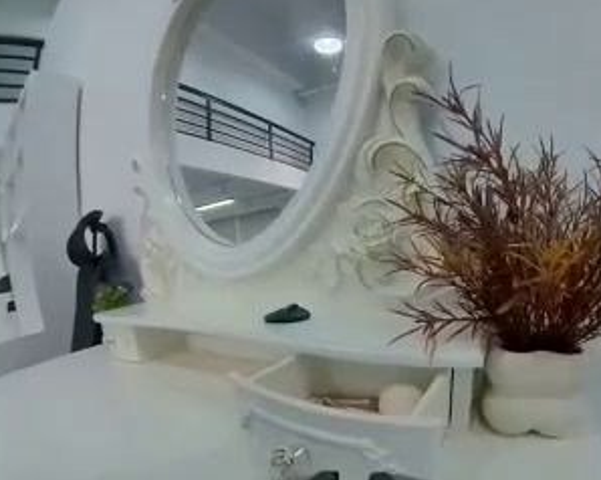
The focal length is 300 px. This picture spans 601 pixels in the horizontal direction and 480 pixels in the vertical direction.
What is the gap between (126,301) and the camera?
71.3 cm

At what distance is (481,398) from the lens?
215mm

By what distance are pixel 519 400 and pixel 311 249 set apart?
0.302 m

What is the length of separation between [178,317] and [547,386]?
18.95 inches

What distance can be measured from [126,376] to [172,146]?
18.17 inches

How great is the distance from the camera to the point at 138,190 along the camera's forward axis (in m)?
0.671

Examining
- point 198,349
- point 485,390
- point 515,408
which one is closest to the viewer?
point 515,408

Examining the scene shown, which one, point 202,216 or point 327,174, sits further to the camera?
point 202,216

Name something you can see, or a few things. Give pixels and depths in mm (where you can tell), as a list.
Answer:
- oval mirror (245, 103)
- plant pot (537, 392): 177 mm
- white table (99, 424): 307 mm
- dry reddish-brown plant (537, 253): 172 mm
- drawer (321, 420): 156 mm

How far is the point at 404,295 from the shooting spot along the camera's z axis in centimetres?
32.5

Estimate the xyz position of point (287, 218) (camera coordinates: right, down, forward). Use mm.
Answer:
(-17, -28, 418)

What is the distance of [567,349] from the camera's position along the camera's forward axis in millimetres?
176

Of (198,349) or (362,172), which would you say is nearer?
(362,172)

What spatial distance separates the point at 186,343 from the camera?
578mm

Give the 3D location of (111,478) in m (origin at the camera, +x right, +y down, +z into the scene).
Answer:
(-0.183, 0.197, 0.205)

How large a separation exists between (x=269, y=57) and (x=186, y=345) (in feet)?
1.771

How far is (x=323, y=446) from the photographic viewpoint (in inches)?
6.05

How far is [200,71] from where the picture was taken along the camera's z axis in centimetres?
62.3
